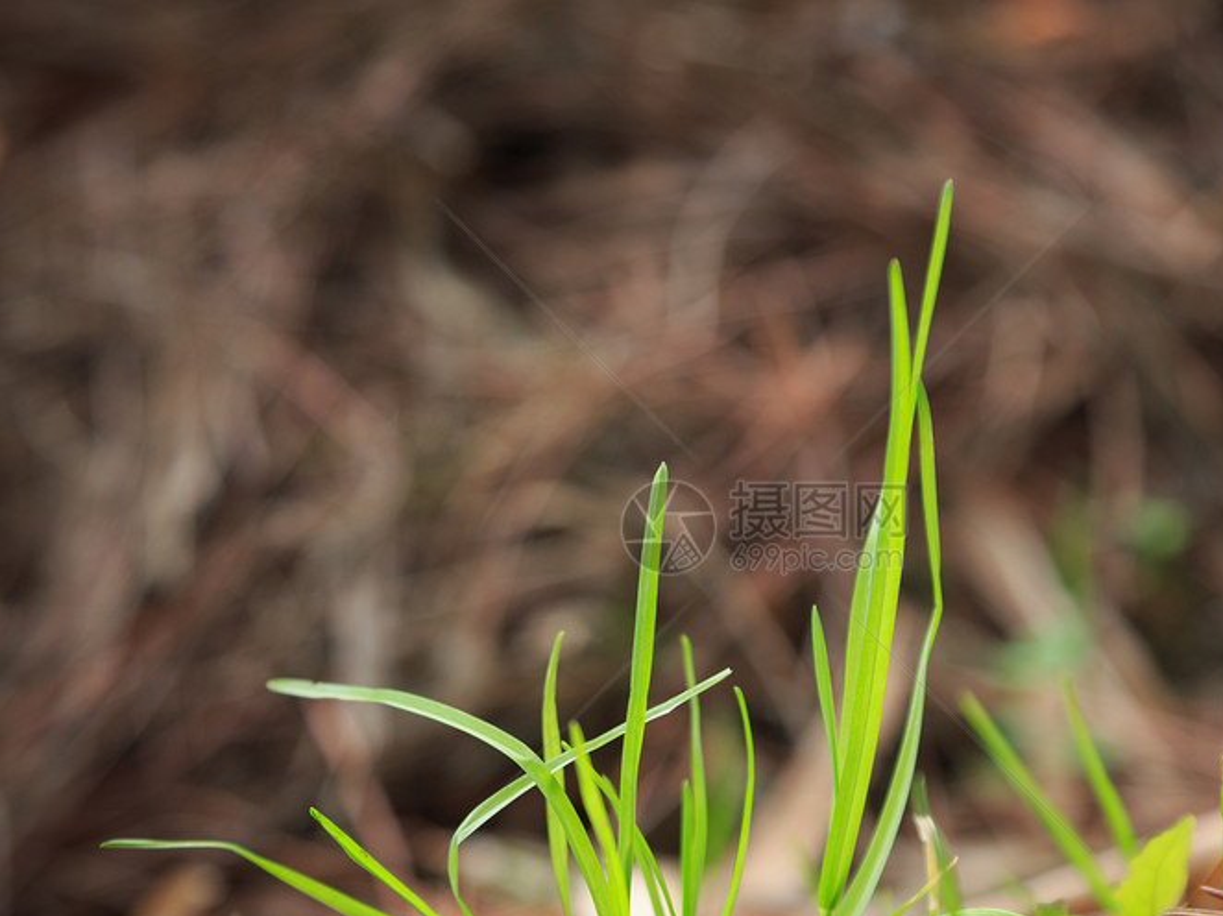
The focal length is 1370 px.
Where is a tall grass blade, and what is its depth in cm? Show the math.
Location: (641, 667)
Opposite edges: (623, 874), (660, 464)
Size in the image = √((660 - 623)² + (874 - 464)²) = 412 px
True size ≈ 6.3 cm
Depth = focal length · true size / size in the image = 1370 · 6.3 / 412 = 20.9 cm
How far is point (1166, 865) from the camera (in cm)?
22.8
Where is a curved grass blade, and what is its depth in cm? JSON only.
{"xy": [322, 898], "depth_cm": 19.9}
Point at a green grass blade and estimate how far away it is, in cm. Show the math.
Location: (872, 621)
Opposite edges: (828, 909), (895, 261)
Size in the image = √((895 - 828)² + (909 - 261)²) = 651 px
True size ≈ 10.3 cm
Depth = focal length · true size / size in the image = 1370 · 10.3 / 651 = 21.7 cm
